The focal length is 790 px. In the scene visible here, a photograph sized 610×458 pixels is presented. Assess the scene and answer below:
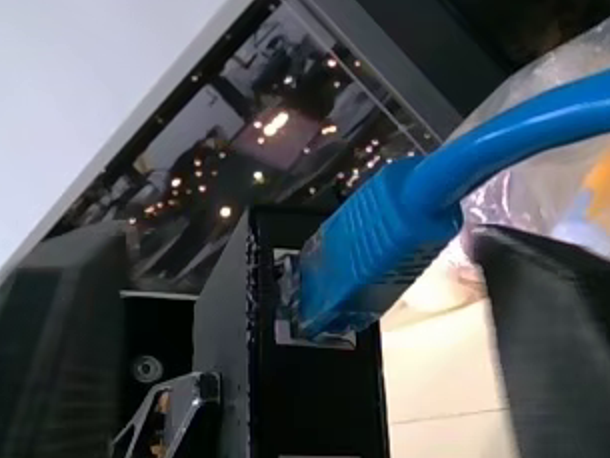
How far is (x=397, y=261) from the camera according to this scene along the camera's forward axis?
93 millimetres

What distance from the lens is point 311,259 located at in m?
0.113

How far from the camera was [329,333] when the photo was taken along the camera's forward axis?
0.382 ft

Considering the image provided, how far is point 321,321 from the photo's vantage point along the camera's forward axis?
0.113m

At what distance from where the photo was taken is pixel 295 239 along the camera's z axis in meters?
0.124

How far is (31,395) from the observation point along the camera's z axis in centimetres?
6.4

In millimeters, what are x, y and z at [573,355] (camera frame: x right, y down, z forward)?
(26, 12, 78)

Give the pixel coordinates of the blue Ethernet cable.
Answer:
(573,115)

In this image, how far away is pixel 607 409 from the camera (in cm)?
7.2

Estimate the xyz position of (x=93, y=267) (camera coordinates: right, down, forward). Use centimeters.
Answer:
(-2.2, 0.4, 8.0)

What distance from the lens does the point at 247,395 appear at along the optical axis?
116 millimetres
